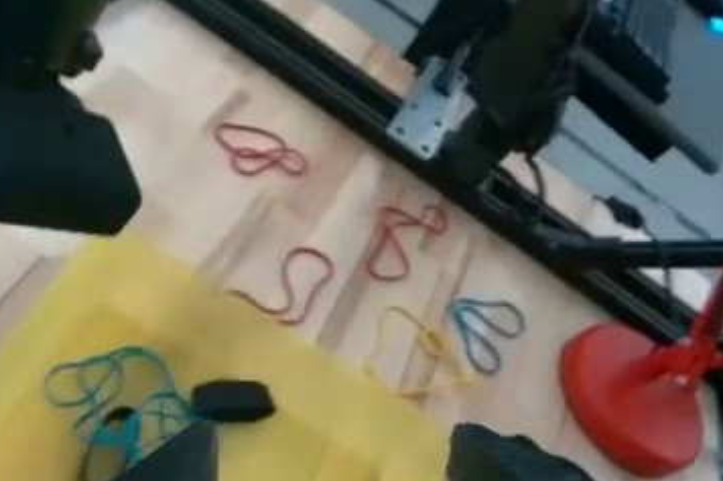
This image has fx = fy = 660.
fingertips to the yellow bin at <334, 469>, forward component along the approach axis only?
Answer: 291 mm
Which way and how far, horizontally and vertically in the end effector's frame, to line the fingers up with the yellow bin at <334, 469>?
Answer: right 27 mm / down 181 mm
